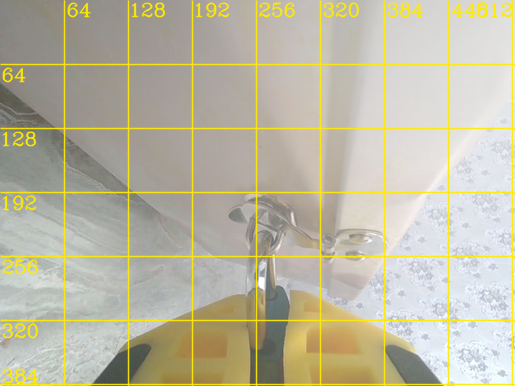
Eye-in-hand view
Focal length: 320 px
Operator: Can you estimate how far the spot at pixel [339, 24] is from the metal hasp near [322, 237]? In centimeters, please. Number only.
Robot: 5.5
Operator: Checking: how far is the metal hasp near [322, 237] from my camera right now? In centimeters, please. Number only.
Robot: 8.3
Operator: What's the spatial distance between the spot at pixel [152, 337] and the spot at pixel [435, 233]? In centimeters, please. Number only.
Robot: 68.7
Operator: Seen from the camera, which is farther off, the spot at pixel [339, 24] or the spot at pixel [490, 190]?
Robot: spot at pixel [490, 190]
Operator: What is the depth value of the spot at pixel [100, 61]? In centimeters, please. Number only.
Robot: 6.2
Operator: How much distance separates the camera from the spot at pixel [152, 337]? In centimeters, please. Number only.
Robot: 6.5
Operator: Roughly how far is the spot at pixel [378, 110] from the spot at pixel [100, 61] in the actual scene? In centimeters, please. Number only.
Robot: 5.3
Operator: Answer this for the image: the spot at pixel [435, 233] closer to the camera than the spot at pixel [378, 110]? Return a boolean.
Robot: False
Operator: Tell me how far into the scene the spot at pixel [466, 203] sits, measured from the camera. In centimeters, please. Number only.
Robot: 63.3
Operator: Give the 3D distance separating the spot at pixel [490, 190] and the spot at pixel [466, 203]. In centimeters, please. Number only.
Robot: 5.1
